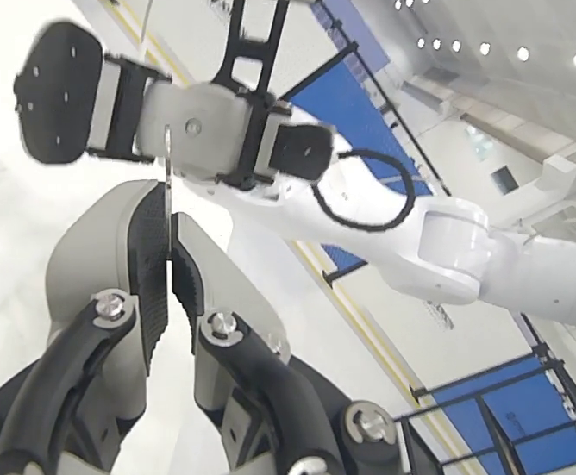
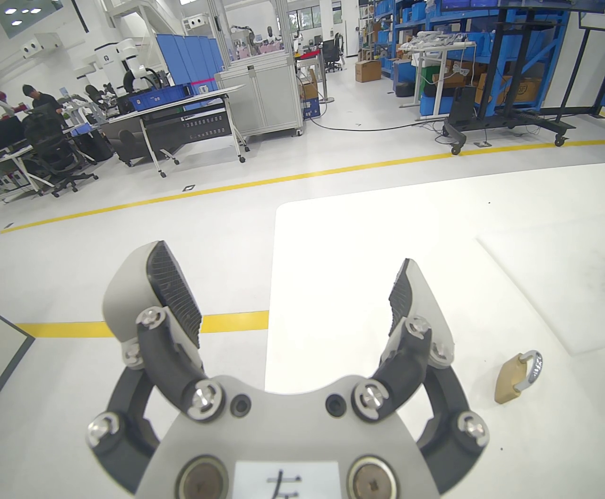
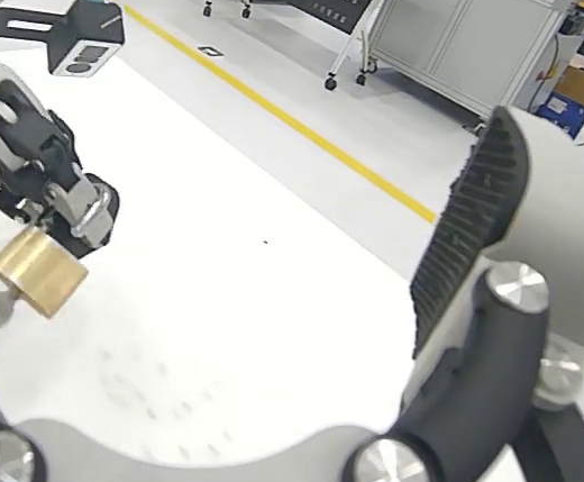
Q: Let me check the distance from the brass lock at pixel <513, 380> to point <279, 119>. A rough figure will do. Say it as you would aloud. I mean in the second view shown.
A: Three hundred twenty centimetres.
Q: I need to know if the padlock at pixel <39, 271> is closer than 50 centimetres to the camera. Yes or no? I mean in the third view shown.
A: Yes.
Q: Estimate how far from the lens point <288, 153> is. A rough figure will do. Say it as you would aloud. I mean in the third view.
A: Two hundred twenty-three centimetres.
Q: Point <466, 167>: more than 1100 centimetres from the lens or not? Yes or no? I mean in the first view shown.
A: No.
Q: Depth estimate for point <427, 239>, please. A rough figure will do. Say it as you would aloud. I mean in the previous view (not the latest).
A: Thirty-eight centimetres.
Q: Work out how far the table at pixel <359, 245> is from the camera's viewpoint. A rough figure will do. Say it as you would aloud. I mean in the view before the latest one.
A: Thirty-nine centimetres.
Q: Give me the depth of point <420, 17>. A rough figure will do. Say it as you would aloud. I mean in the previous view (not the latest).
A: Two hundred eighty centimetres.
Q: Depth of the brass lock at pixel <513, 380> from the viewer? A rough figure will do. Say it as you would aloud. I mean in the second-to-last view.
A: Twenty centimetres.
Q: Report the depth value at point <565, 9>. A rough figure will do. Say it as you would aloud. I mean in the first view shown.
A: Five hundred sixty-seven centimetres.
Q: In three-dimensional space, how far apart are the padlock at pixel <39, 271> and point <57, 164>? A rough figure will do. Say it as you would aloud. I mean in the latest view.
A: Six centimetres.
